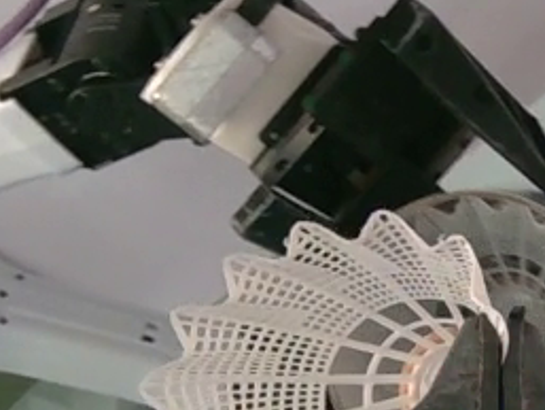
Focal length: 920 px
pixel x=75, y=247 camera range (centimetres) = 99
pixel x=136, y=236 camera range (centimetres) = 99
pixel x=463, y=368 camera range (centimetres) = 11
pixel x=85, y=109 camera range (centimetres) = 45
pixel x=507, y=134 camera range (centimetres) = 36
